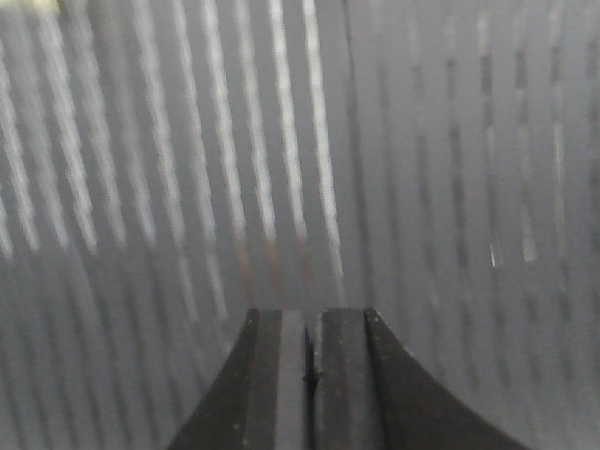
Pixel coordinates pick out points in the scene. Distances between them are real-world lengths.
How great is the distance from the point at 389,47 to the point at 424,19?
0.80 inches

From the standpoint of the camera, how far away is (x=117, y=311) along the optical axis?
0.285 meters

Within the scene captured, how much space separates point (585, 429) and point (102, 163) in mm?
290

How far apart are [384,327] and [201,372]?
8.14 inches

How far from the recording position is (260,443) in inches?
2.86

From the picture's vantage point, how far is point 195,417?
79 millimetres

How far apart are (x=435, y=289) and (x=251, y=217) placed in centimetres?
10.2

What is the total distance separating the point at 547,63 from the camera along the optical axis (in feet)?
0.783

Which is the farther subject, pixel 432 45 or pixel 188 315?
pixel 188 315

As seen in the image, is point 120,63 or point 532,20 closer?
point 532,20

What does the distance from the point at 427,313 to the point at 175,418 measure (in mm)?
151

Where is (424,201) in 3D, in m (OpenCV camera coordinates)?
(0.062, -0.012, 0.258)

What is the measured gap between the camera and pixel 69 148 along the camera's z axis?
0.882ft

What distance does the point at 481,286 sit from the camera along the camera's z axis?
264 millimetres

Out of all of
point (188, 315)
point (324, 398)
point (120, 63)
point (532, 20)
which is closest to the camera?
point (324, 398)

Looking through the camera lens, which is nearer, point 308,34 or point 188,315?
point 308,34

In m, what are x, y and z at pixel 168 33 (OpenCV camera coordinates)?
(-0.064, -0.093, 0.252)

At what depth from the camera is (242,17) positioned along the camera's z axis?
9.68 inches

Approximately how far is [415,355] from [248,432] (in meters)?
0.214

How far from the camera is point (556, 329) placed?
0.870 ft

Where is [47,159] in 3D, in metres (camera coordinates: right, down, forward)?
(-0.130, -0.034, 0.271)

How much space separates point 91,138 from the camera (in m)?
0.266

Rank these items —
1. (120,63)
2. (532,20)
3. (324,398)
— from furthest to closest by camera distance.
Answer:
(120,63)
(532,20)
(324,398)
